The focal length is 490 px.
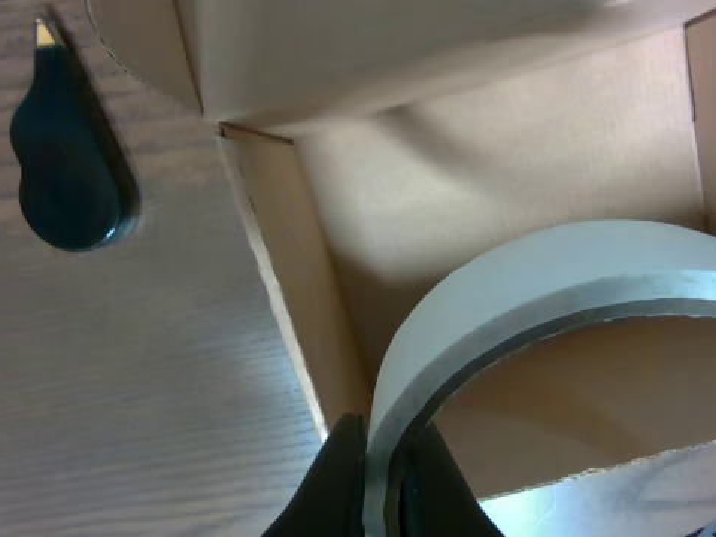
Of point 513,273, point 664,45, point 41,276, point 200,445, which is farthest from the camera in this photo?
point 200,445

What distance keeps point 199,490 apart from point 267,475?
0.040 m

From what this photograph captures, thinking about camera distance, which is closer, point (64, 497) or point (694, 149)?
point (694, 149)

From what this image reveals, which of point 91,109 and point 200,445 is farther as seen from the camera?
point 200,445

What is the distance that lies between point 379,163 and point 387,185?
11mm

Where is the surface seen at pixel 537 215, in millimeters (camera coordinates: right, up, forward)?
(86, 25, 226)

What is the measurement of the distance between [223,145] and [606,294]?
0.103 m

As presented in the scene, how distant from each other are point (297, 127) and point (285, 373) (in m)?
0.128

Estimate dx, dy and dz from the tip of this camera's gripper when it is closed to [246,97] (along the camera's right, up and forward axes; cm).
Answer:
(-3.2, 7.8, 3.2)

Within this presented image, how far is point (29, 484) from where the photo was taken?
0.909 feet

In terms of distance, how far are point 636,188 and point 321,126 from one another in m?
0.149

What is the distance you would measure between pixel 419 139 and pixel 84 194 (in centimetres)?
15.1

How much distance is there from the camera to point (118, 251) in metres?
0.241

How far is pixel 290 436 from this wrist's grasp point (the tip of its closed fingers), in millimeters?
183

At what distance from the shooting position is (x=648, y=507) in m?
0.268

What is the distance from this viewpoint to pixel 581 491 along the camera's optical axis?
0.266 meters

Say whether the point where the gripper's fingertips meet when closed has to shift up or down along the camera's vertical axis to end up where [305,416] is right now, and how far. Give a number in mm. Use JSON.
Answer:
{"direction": "down", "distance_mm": 46}

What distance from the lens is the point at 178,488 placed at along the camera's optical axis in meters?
0.275

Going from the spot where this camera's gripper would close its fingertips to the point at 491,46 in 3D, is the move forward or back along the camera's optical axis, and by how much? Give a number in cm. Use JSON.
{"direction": "forward", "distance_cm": 3.2}

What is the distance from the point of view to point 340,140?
223 millimetres

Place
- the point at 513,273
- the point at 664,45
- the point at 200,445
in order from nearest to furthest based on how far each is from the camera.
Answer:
the point at 513,273
the point at 664,45
the point at 200,445

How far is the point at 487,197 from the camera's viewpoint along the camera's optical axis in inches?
8.88

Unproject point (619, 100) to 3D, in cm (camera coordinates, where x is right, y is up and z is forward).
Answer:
(11.9, 7.6, 21.3)

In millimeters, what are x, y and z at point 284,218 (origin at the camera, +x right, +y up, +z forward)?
(-25, 17, 166)

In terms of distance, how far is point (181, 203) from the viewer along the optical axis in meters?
0.234

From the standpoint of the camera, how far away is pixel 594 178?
0.221m
